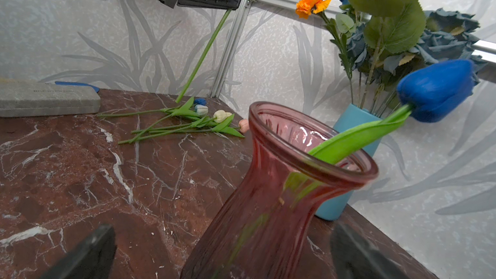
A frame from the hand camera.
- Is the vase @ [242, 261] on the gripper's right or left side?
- Right, judging by the image.
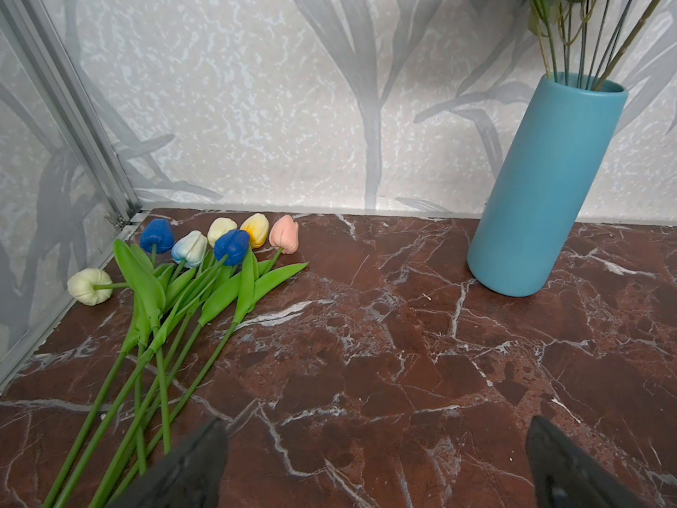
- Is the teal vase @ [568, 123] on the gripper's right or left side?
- Right, judging by the image.
